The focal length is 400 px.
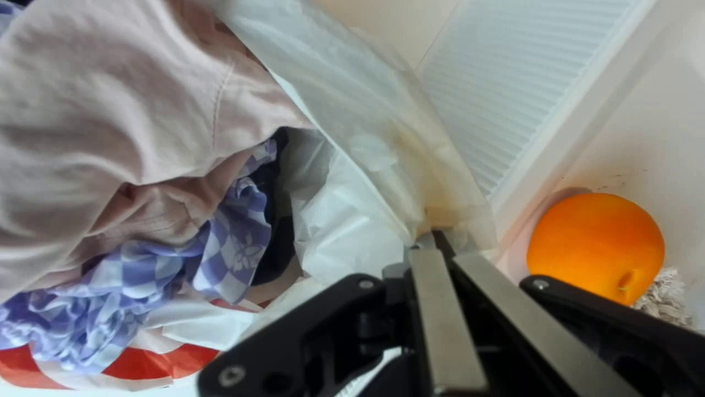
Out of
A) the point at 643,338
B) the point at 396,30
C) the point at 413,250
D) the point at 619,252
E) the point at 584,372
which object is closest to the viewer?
the point at 584,372

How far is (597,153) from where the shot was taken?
252mm

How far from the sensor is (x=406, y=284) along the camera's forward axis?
4.69 inches

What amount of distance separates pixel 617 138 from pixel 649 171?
47 mm

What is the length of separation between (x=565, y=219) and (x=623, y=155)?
0.072 meters

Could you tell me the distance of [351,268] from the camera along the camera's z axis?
16.7 centimetres

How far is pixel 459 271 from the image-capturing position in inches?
4.92

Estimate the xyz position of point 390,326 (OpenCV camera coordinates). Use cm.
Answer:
(1.1, 3.8, 12.2)

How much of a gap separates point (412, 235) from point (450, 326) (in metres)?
0.052

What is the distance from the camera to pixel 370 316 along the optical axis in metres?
0.116

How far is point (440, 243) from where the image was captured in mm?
147

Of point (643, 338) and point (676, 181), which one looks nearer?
point (643, 338)

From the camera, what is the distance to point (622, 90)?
234 millimetres

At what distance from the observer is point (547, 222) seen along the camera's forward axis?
241 millimetres

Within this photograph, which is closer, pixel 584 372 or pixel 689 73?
pixel 584 372

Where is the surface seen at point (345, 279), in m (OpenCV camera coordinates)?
(-0.003, 0.023, 0.120)

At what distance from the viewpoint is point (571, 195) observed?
0.257m

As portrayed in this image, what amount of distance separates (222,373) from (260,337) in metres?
0.013

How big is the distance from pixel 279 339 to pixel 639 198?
11.24 inches

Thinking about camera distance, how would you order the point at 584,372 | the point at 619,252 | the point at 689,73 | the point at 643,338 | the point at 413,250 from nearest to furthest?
the point at 584,372, the point at 643,338, the point at 413,250, the point at 619,252, the point at 689,73

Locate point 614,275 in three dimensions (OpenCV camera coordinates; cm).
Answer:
(14.1, 4.1, 22.0)

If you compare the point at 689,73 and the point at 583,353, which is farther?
the point at 689,73
